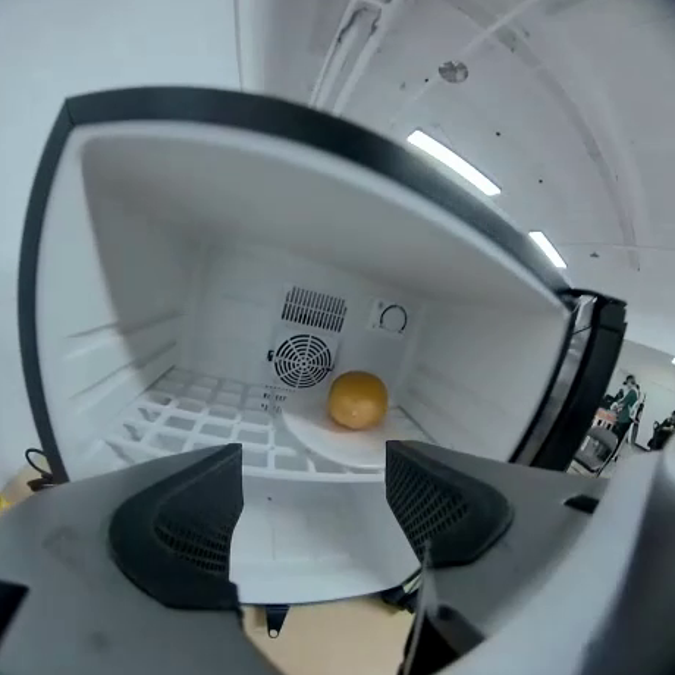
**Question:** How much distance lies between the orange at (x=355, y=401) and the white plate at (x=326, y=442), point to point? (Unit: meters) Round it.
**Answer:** 0.05 meters

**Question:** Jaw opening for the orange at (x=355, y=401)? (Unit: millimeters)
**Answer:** 64 millimeters

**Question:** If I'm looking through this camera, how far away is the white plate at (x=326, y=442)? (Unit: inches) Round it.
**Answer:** 8 inches

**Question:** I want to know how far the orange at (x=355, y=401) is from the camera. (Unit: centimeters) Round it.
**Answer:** 22 centimeters

